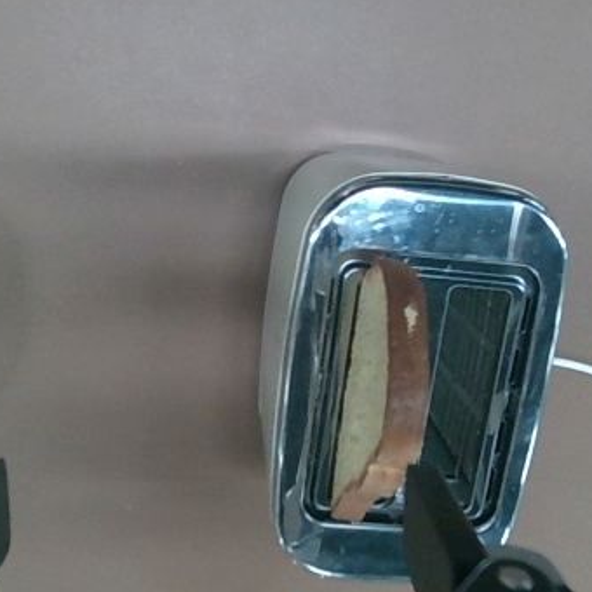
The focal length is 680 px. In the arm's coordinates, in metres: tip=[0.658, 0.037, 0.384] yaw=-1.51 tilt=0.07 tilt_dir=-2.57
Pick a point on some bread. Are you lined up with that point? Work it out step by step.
Bread: pixel (383, 413)
Going straight down, the gripper lands at: (224, 225)
Gap right in the image ≈ 0.071 m
Gap up in the image ≈ -0.042 m
Image right, in the arm's axes = (cos(yaw), sin(yaw)) = (cos(-1.51), sin(-1.51)) = (0.061, -0.998)
Image up, in the arm's axes = (-sin(yaw), cos(yaw)) = (0.998, 0.061)
Move = gap right × image right + gap up × image up = 0.071 × (0.061, -0.998) + (-0.042) × (0.998, 0.061) = (-0.038, -0.073) m
Goal = tip + move = (0.658, 0.037) + (-0.038, -0.073) = (0.620, -0.036) m
Length of the move = √((-0.038)² + (-0.073)²) = 0.082 m
Lined up (within 0.02 m)? 0.082 ≥ 0.02, so no
